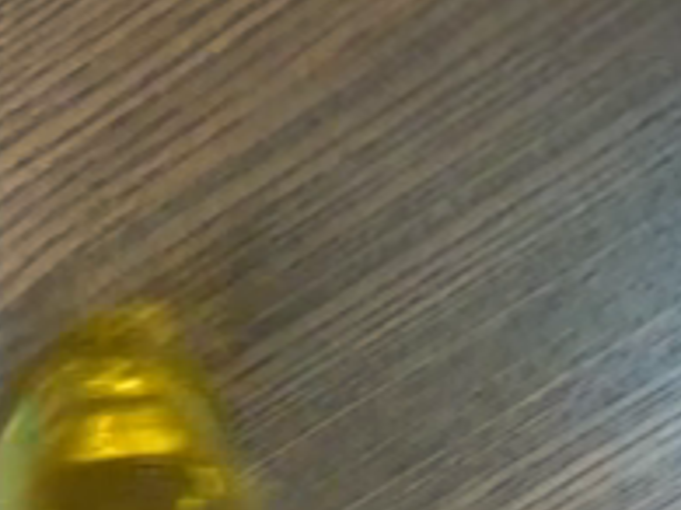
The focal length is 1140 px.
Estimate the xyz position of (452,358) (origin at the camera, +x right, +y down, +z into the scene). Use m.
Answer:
(0.019, 0.018, 0.211)

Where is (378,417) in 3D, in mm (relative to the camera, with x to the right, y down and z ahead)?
(6, 29, 210)

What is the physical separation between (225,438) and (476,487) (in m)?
0.05

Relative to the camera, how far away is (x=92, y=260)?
196mm

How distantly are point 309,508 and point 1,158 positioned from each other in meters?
0.08

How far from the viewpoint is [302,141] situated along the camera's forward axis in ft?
0.66

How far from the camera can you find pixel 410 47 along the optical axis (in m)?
0.20

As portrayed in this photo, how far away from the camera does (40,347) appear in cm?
19.6

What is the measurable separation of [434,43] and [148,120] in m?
0.05

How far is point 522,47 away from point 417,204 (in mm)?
33

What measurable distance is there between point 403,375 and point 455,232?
0.03 m

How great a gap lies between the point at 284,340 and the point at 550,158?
5.6 centimetres

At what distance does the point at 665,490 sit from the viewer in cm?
22.3

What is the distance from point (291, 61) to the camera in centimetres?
19.8

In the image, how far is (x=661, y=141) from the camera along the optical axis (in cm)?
21.4

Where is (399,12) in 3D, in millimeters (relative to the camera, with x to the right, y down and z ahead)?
(9, -42, 201)

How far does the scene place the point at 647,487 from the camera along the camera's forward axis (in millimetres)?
222

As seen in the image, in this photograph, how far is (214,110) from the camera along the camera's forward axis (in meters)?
0.20
